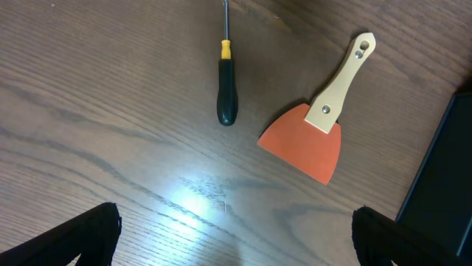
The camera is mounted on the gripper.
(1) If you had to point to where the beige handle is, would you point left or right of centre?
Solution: right
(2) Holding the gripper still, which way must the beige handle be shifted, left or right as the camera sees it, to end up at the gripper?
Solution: left
